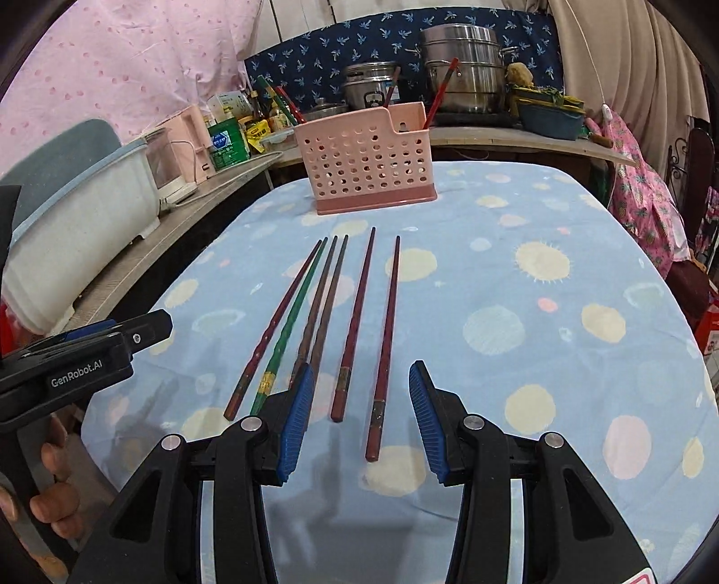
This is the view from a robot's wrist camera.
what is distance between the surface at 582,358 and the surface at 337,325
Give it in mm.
198 millimeters.

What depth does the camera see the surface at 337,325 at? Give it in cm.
23.3 centimeters.

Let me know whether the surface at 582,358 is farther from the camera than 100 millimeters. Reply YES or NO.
YES.

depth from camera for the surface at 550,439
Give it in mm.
62 millimeters.

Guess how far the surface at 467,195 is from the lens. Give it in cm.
37.1 centimeters.

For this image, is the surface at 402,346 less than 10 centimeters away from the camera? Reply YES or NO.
NO.

